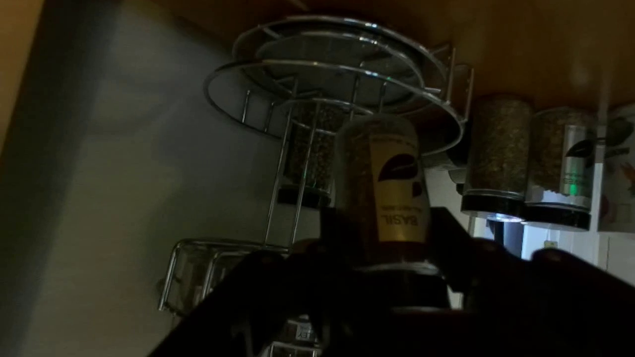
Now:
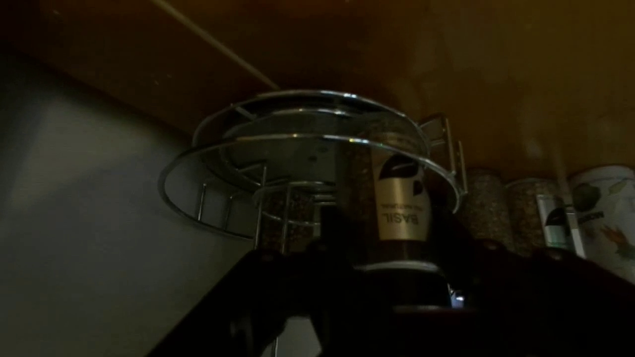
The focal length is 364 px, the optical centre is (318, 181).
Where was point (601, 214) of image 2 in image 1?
[626, 150]
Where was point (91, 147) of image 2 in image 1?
[153, 53]
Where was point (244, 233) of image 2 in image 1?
[283, 136]
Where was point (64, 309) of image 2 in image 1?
[140, 181]
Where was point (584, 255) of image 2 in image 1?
[600, 189]
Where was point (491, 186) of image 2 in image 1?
[517, 112]
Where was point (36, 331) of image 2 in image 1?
[122, 195]
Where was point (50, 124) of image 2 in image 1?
[119, 32]
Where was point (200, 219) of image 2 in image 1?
[244, 121]
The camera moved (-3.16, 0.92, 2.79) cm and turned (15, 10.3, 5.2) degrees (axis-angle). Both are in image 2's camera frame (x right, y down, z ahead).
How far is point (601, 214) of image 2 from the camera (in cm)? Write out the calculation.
Match in image 1: (626, 150)
Lens distortion: small
Without the rotation = (626, 150) rotated by (-15, -10.3, -5.2) degrees = (529, 222)
Parallax in x = 529 - 601 = -72 px
Pixels from centre = 529 - 318 = 211 px
Depth = (focal length * move right - pixels from centre * move ahead) / parallax = (364 * (-3.16) - 211 * 2.79) / (-72) = (-1150.24 - 588.69) / (-72) = -1738.93 / (-72) = 24.2 cm
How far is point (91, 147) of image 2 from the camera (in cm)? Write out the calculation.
Match in image 1: (153, 53)
Lens distortion: small
Without the rotation = (153, 53) rotated by (-15, -10.3, -5.2) degrees = (70, 164)
Parallax in x = 70 - 91 = -21 px
Pixels from centre = 70 - 318 = -248 px
Depth = (focal length * move right - pixels from centre * move ahead) / parallax = (364 * (-3.16) - (-248) * 2.79) / (-21) = (-1150.24 - (-691.92)) / (-21) = -458.32 / (-21) = 21.8 cm
